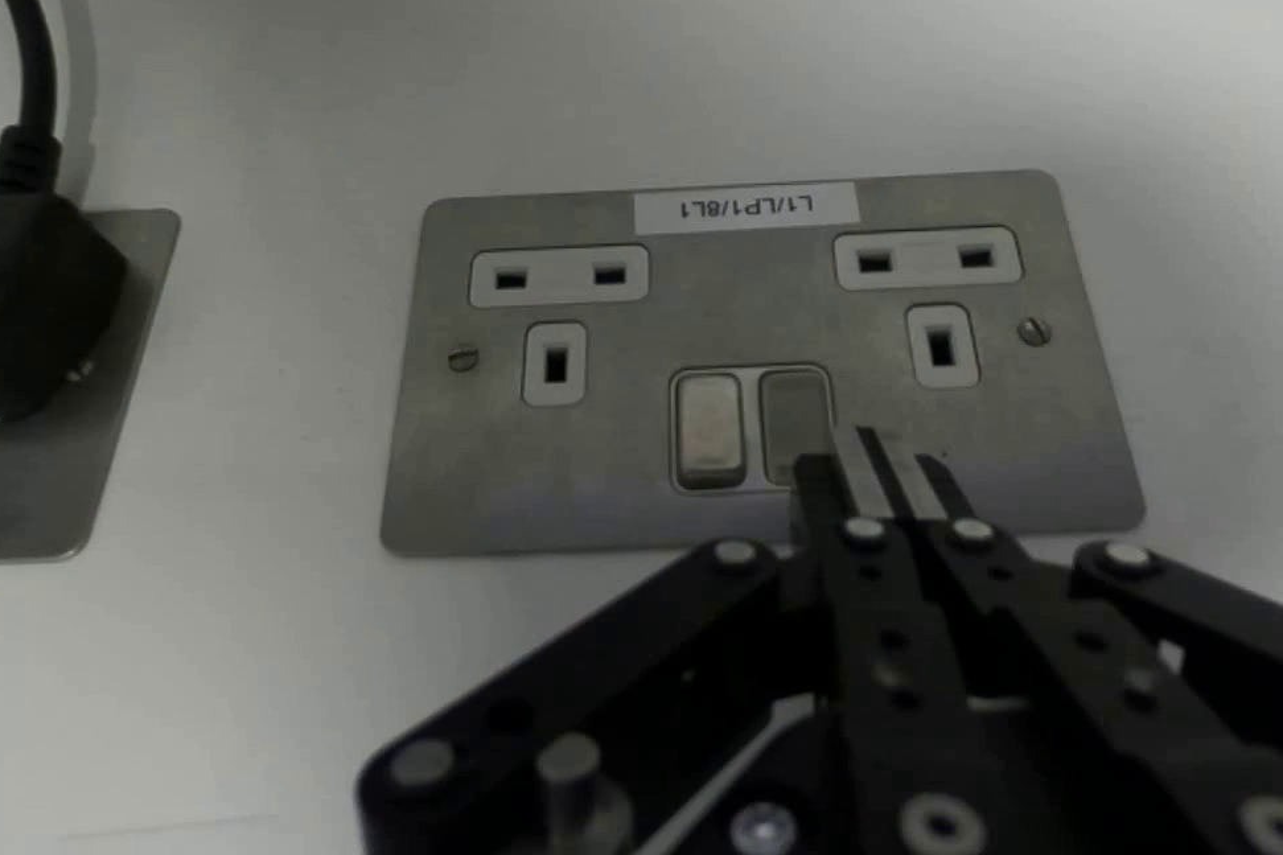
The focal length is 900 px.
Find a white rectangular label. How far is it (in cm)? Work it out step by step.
Location: (747, 210)
Edge pixels: (635, 214), (858, 202)
Size in the image = √((858 - 635)² + (214 - 202)²) = 223 px
Real size ≈ 5.1 cm
Distance from the camera = focal length · real size / size in the image = 900 · 5.1 / 223 = 20.6 cm
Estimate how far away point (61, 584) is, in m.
0.18
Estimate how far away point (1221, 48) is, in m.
0.22
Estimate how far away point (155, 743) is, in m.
0.16
